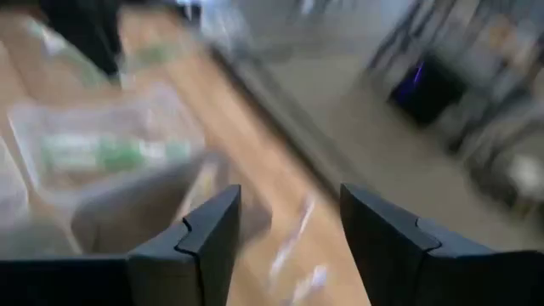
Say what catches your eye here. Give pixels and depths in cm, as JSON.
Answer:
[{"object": "loose wrapped toothbrush", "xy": [292, 242], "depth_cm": 44.0}]

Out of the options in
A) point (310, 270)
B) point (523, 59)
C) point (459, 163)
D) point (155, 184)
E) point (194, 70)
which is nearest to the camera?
point (155, 184)

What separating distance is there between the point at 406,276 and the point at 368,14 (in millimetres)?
4317

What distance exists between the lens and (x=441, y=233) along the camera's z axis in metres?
0.066

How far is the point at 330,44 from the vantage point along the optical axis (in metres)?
2.892

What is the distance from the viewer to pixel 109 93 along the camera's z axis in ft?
1.562

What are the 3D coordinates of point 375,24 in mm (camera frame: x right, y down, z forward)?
(1405, -1689, 3698)

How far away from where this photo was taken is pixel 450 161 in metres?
2.483

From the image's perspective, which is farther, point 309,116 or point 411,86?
point 411,86

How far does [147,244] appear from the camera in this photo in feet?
0.208

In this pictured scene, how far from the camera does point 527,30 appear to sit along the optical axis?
2.361 m

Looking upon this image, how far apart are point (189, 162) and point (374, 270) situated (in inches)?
12.75

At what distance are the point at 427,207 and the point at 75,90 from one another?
217.8cm

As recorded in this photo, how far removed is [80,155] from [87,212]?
11.8cm

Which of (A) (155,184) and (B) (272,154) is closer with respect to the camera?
(A) (155,184)

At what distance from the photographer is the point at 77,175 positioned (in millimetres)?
374

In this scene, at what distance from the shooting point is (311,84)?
7.647 ft

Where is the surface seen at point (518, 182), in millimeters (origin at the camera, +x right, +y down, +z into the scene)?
(2304, 300, 2544)
